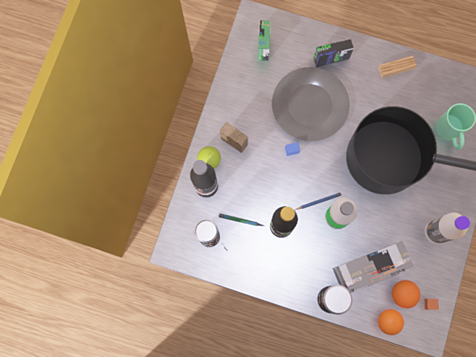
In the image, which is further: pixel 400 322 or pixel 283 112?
pixel 283 112

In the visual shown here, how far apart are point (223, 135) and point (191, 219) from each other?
0.227m

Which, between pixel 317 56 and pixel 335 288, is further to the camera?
pixel 317 56

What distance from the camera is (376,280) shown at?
1.373m

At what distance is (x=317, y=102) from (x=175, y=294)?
89.4cm

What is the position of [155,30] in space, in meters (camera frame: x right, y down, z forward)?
(-0.225, -0.405, 1.639)

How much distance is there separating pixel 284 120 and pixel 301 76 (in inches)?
5.07

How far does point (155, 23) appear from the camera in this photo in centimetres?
161.7

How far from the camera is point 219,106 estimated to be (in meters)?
1.568

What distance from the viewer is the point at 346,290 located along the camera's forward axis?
53.18 inches

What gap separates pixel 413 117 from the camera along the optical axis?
1.462m

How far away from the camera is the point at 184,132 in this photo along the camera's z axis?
2.187 metres

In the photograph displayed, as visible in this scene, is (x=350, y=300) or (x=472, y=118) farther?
(x=472, y=118)

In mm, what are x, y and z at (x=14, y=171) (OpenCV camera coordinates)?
(-395, -12, 1056)

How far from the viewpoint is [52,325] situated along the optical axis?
80.96 inches

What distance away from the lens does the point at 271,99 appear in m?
1.570

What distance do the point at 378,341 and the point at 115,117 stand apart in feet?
3.860
